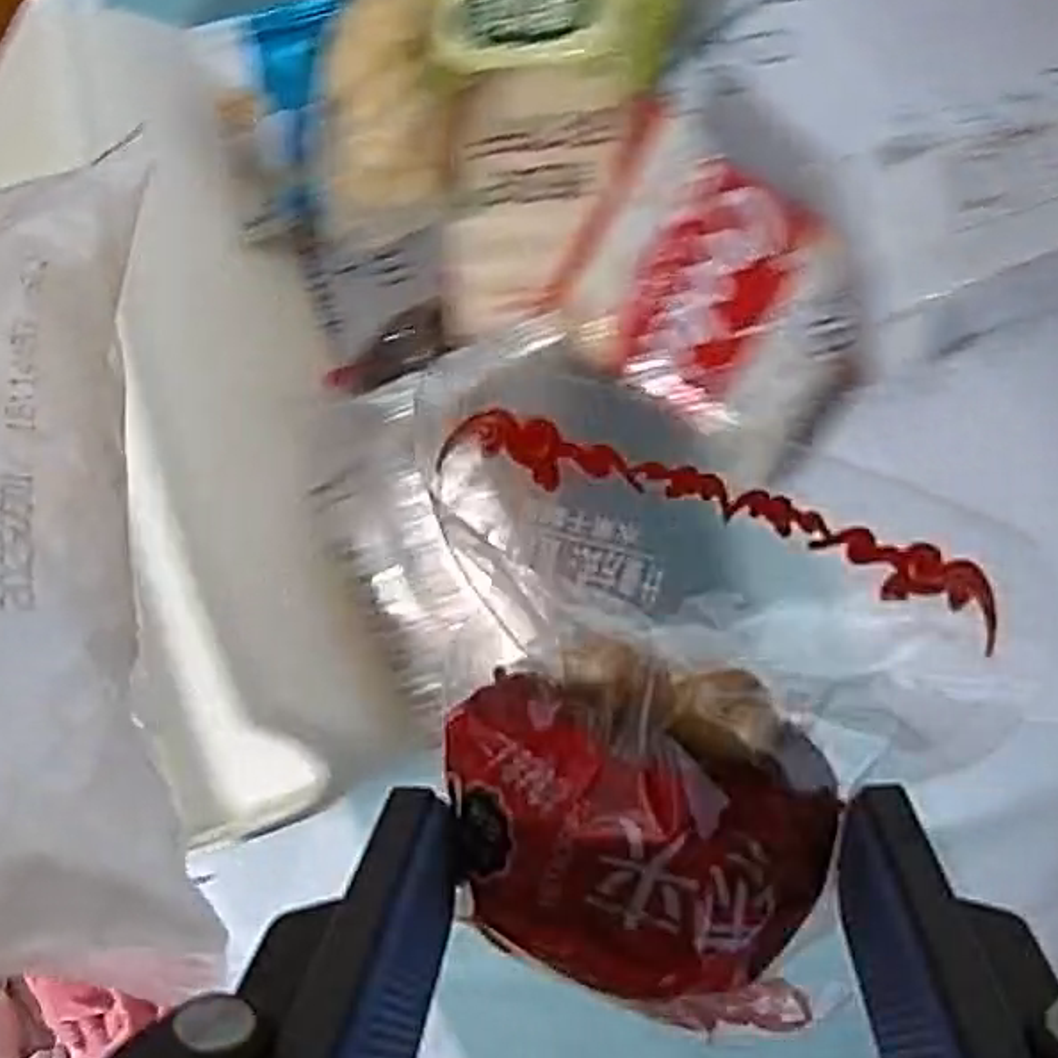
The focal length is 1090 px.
Is the red snack at 636,866's width under 20 mm? Return a boolean.
Answer: false
From the camera, how far is the red snack at 636,866 in millimeters?
Answer: 109 mm, roughly.
